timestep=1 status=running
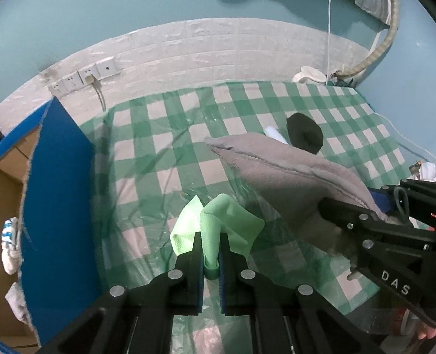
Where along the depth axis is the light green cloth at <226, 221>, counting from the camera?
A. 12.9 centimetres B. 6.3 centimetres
A.
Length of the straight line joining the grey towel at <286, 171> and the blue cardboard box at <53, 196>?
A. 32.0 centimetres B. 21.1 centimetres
B.
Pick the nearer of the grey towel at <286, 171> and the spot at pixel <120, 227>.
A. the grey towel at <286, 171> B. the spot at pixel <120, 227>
A.
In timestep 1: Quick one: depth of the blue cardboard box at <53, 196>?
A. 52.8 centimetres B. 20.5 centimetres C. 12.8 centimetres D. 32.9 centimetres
C.
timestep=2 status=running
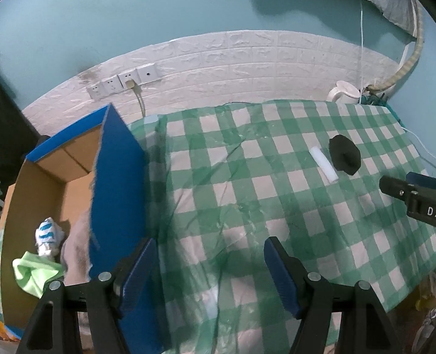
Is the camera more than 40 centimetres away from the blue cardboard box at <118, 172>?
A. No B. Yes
A.
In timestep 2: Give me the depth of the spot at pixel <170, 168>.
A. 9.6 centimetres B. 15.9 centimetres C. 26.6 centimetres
C.
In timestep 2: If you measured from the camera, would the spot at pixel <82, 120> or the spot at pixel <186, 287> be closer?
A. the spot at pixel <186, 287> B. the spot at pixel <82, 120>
A.
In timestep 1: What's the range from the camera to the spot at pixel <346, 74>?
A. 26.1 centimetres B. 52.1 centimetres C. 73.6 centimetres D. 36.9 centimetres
C.
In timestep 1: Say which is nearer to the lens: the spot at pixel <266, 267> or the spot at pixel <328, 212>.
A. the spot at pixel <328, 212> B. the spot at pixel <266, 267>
A.
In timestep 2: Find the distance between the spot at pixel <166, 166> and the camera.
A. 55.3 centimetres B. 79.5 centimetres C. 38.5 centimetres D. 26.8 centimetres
D.
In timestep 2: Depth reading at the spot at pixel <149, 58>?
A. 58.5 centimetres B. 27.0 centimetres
A.
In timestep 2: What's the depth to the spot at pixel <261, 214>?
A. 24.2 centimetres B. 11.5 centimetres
A.
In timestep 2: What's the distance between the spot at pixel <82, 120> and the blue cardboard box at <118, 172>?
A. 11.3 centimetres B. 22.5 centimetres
A.
